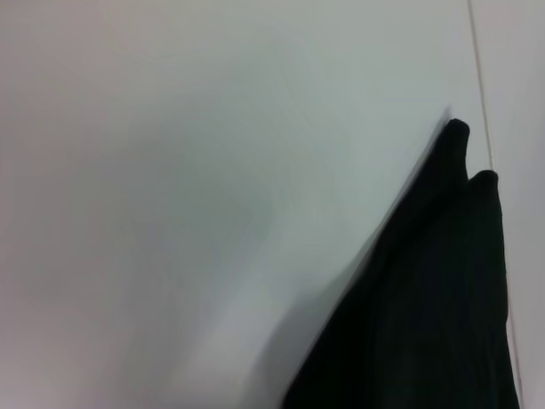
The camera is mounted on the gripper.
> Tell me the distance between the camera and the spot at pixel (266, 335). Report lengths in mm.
Measured from the camera, the spot at pixel (266, 335) is 189 millimeters away.
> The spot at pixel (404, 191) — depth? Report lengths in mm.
From the look of it, the spot at pixel (404, 191) is 270 millimeters from the camera.
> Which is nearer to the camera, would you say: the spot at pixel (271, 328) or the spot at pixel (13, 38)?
Of the two, the spot at pixel (271, 328) and the spot at pixel (13, 38), the one nearest the camera is the spot at pixel (13, 38).
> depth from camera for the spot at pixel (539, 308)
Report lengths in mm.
Relative to the camera, the spot at pixel (539, 308) sits at a depth of 546 millimeters.
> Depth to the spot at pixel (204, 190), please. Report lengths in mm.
The depth of the spot at pixel (204, 190) is 160 millimeters.
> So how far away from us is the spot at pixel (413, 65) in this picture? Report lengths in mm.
From where the picture was taken, the spot at pixel (413, 65) is about 269 millimeters away.
